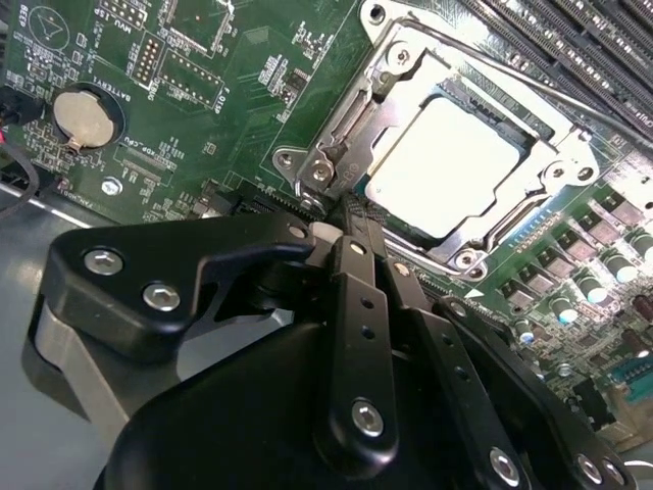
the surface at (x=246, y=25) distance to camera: 0.123 m
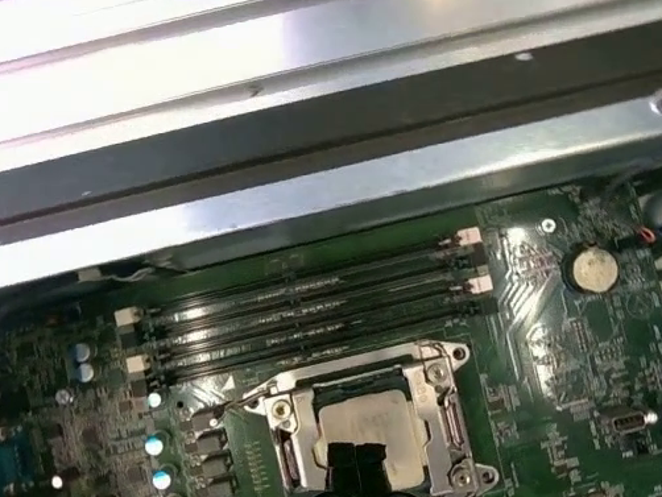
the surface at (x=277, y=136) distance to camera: 0.085 m
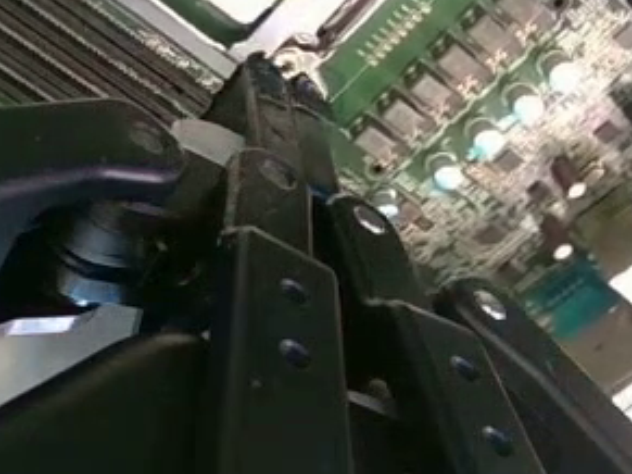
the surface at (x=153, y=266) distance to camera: 0.111 m
